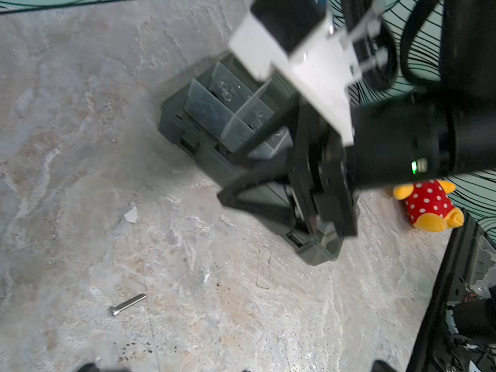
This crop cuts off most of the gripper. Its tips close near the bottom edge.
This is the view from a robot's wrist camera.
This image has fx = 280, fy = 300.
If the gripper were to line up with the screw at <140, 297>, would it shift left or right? Left.
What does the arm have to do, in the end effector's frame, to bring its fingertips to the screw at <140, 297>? 0.101 m to the left, 0.120 m down, 0.162 m forward.
